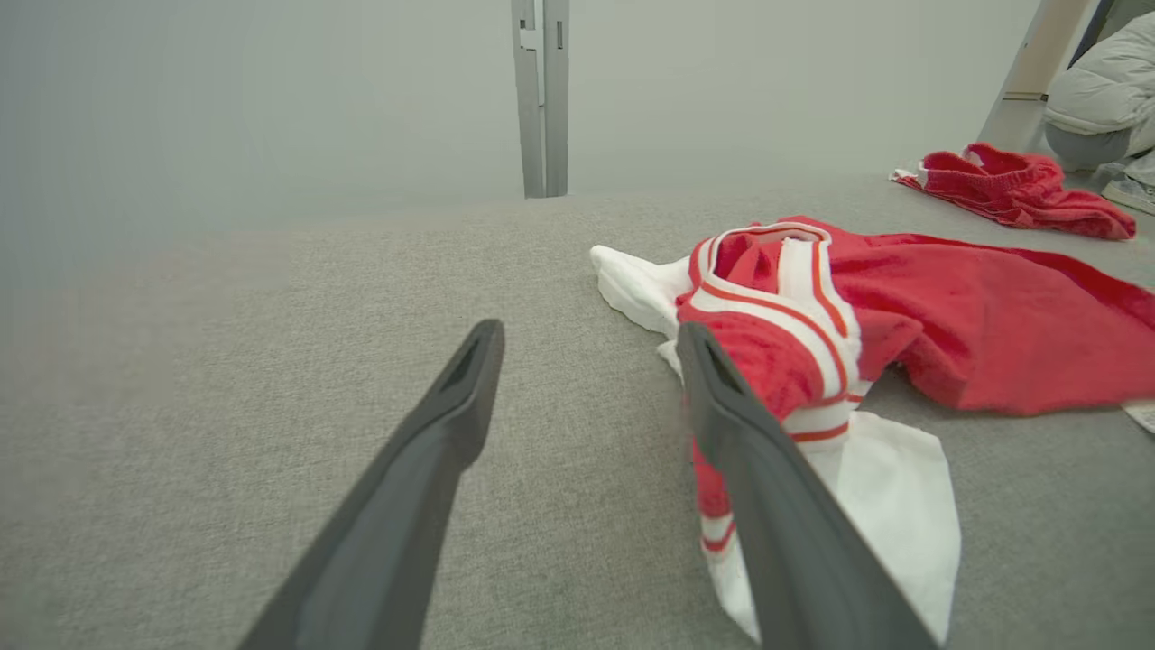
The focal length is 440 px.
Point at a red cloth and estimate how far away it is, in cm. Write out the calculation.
Position in the image: (1004, 186)
Opposite edges: (1011, 226), (1026, 154)
Apparent size = √((1026 - 1011)² + (226 - 154)²) = 74 px
Real size ≈ 6.9 cm
Depth = focal length · real size / apparent size = 440 · 6.9 / 74 = 41.0 cm
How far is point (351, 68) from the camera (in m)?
0.584
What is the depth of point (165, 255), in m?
0.344
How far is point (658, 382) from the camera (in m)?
0.227
